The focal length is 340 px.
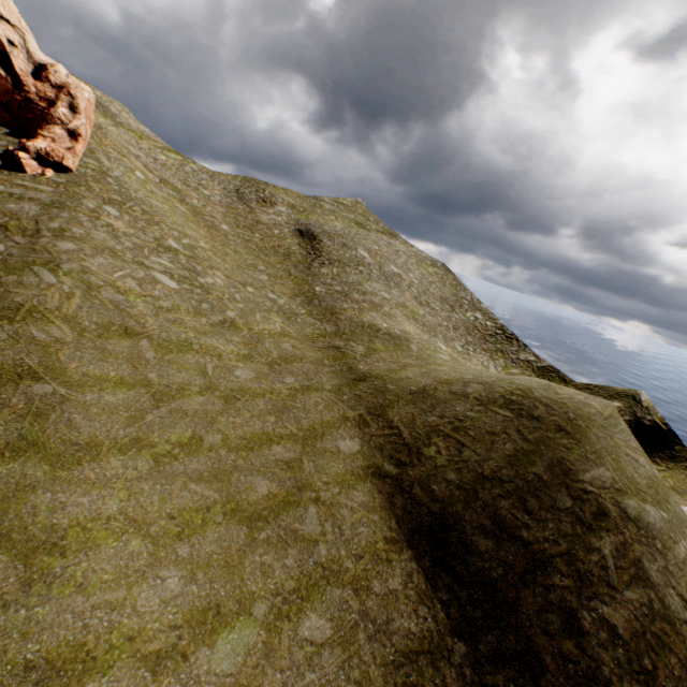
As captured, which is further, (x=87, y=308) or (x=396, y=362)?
(x=396, y=362)

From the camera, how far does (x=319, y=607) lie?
11227 millimetres

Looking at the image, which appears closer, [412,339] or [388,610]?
[388,610]

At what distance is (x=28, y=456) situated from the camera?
36.9ft

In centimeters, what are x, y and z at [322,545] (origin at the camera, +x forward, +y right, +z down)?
(1265, -77, 745)

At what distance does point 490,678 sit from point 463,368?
15.8m

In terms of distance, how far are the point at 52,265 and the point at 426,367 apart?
2097cm

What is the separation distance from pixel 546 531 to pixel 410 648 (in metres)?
6.27

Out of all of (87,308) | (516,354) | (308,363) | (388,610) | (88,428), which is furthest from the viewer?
(516,354)

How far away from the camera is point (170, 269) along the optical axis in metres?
22.2

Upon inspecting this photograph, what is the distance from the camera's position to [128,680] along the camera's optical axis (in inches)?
336

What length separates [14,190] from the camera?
19.7m

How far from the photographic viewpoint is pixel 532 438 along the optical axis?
15.2m

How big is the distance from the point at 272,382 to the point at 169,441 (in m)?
6.48

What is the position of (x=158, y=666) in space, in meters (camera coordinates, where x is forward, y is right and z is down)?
(8.93, -4.81, 8.39)

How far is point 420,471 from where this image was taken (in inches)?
589

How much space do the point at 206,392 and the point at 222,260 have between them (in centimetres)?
1530

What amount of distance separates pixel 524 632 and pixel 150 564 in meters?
11.8

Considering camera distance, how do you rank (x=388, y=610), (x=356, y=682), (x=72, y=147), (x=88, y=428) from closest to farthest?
(x=356, y=682)
(x=388, y=610)
(x=88, y=428)
(x=72, y=147)

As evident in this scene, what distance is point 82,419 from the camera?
42.0 ft

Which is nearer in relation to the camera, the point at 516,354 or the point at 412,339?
the point at 412,339

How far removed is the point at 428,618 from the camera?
1131 cm

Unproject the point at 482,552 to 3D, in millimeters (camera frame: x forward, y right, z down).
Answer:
(12383, 5011, 7526)
